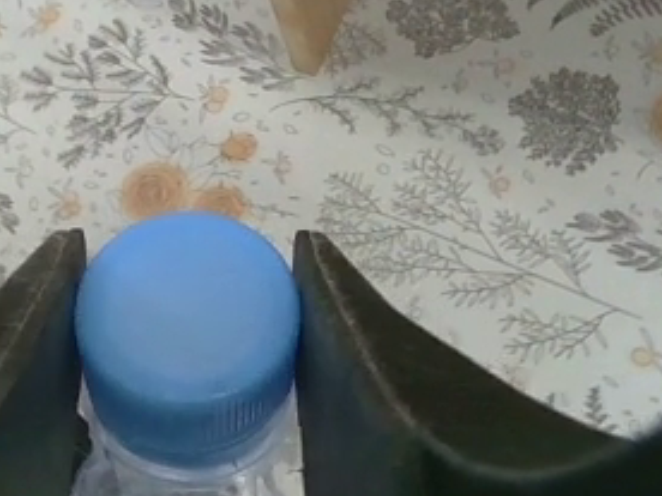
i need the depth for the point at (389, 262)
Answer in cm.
50.3 cm.

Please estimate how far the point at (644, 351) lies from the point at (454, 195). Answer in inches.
4.6 in.

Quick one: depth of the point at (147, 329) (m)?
0.126 m.

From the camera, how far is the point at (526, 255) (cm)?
49.5 cm.

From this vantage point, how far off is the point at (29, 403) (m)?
0.093 m.

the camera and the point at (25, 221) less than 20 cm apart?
No.

